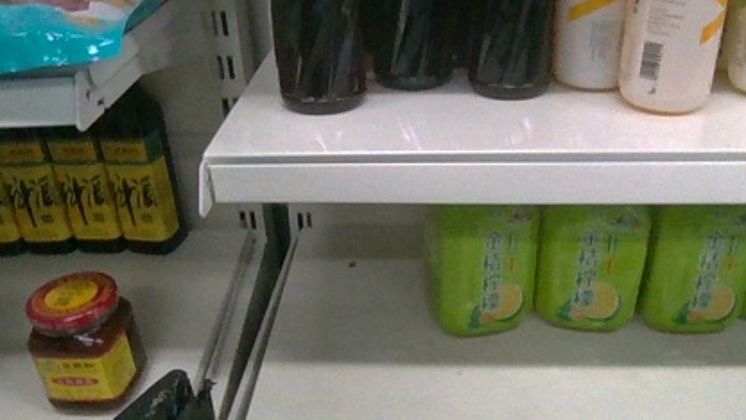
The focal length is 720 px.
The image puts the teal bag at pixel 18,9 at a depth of 43 cm.
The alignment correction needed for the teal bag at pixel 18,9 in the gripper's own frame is 25 cm left and 4 cm down.
